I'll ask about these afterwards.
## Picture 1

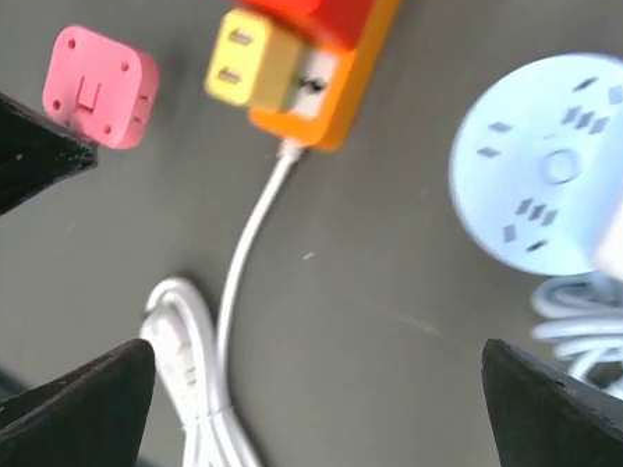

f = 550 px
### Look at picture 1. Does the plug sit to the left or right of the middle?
left

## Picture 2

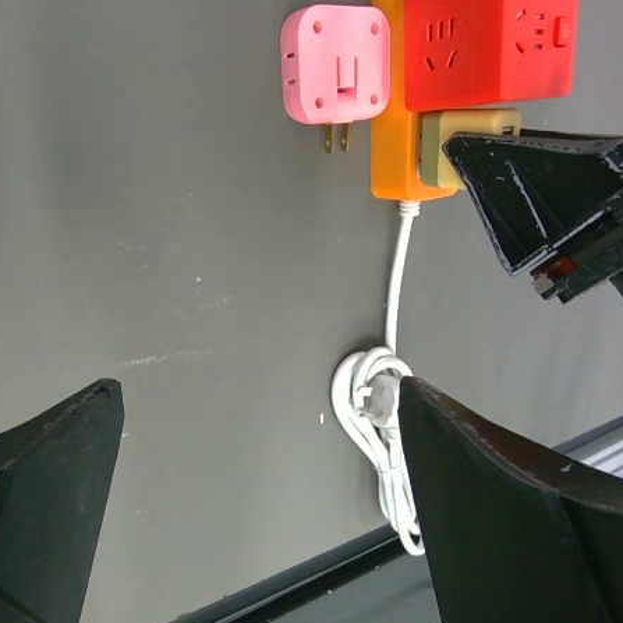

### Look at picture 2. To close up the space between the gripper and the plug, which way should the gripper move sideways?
right

